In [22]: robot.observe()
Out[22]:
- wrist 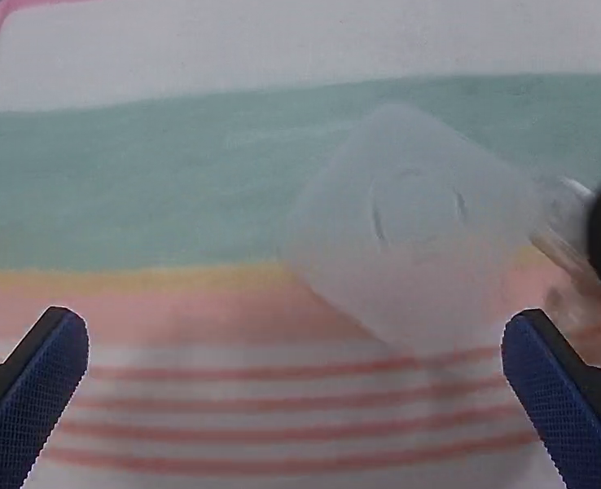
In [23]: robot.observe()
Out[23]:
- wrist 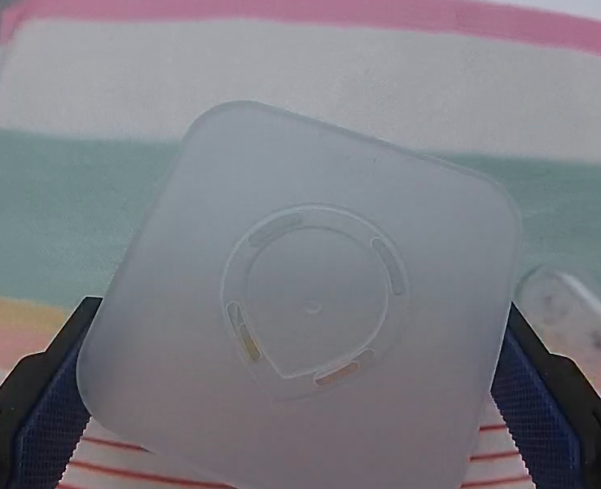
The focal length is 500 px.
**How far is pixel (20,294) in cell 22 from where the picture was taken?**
The depth is 0.163 metres.

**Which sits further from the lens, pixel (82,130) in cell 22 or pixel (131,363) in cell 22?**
My answer is pixel (82,130) in cell 22.

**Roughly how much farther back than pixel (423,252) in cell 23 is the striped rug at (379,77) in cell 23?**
Roughly 0.158 metres farther from the camera.

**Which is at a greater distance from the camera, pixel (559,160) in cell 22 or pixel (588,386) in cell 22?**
Pixel (559,160) in cell 22 is the more distant one.

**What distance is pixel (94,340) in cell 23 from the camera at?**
Its depth is about 0.098 metres.

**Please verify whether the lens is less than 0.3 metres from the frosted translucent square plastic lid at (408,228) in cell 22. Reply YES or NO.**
YES

